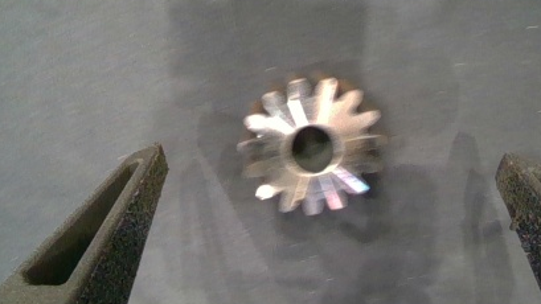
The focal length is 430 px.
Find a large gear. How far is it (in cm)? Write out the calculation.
Location: (310, 150)
Edges: (246, 160), (369, 132)
Apparent span = sqrt((369 - 246)^2 + (160 - 132)^2) = 126 px
Physical span ≈ 3.7 cm
Distance from the camera = focal length * physical span / apparent span = 430 * 3.7 / 126 = 12.6 cm
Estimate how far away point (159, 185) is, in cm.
12.7
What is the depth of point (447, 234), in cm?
17.1
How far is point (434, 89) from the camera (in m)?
0.151
